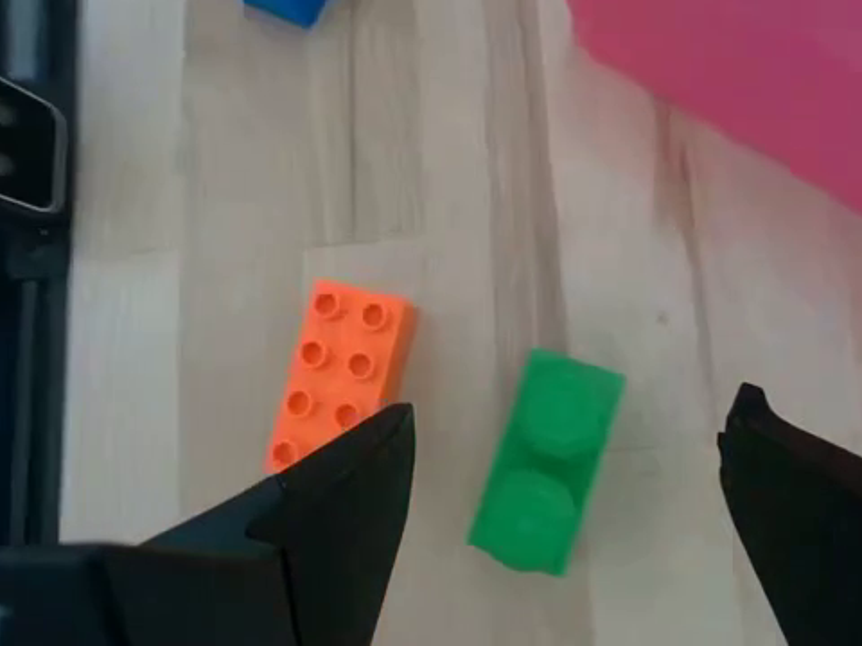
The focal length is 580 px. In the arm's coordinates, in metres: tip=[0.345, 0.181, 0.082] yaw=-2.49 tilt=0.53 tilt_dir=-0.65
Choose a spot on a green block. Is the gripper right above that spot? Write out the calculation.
Green block: at (546, 462)
Going straight down, the gripper lands at: (573, 420)
Error right in the image ≈ -0.007 m
Error up in the image ≈ -0.011 m
Image right, in the arm's axes = (cos(yaw), sin(yaw)) = (cos(-2.49), sin(-2.49)) = (-0.795, -0.606)
Image up, in the arm's axes = (-sin(yaw), cos(yaw)) = (0.606, -0.795)
Move = error right × image right + error up × image up = -0.007 × (-0.795, -0.606) + (-0.011) × (0.606, -0.795) = (-0.001, 0.013) m
Target = tip + move = (0.345, 0.181) + (-0.001, 0.013) = (0.344, 0.194) m
Length of the move = √((-0.001)² + 0.013²) = 0.013 m
Lined up (within 0.02 m)? 0.013 < 0.02, so yes
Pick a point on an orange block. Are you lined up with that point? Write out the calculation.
Orange block: at (340, 375)
Going straight down, the gripper lands at: (573, 420)
Error right in the image ≈ -0.073 m
Error up in the image ≈ 0.014 m
Image right, in the arm's axes = (cos(yaw), sin(yaw)) = (cos(-2.49), sin(-2.49)) = (-0.795, -0.606)
Image up, in the arm's axes = (-sin(yaw), cos(yaw)) = (0.606, -0.795)
Move = error right × image right + error up × image up = -0.073 × (-0.795, -0.606) + 0.014 × (0.606, -0.795) = (0.067, 0.033) m
Target = tip + move = (0.345, 0.181) + (0.067, 0.033) = (0.412, 0.214) m
Length of the move = √(0.067² + 0.033²) = 0.075 m
Lined up (within 0.02 m)? 0.075 ≥ 0.02, so no
